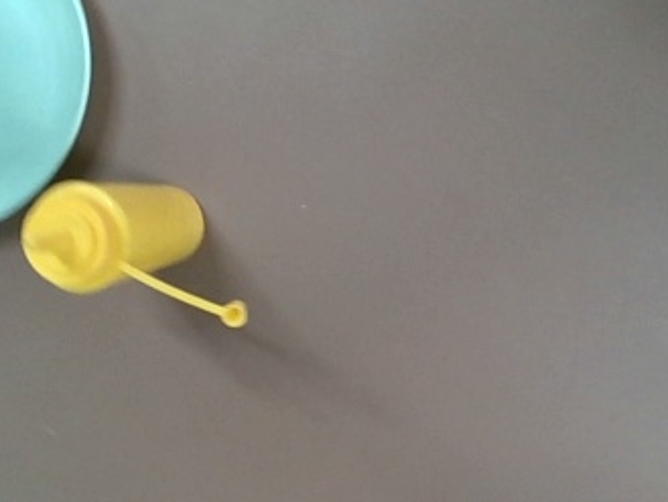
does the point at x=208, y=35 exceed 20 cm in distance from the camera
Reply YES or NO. YES
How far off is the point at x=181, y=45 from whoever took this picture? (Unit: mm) 469 mm
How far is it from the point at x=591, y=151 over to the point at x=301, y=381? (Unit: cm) 21.4 cm
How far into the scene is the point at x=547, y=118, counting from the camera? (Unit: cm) 45.0 cm
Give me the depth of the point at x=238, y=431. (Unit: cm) 48.1 cm
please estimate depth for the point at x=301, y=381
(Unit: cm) 47.4 cm
